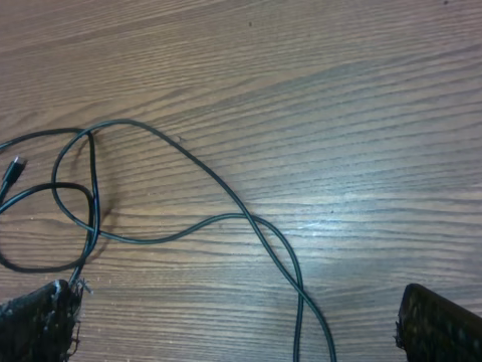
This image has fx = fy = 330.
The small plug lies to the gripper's left.
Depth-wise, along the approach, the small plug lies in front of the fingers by 10.0 inches.
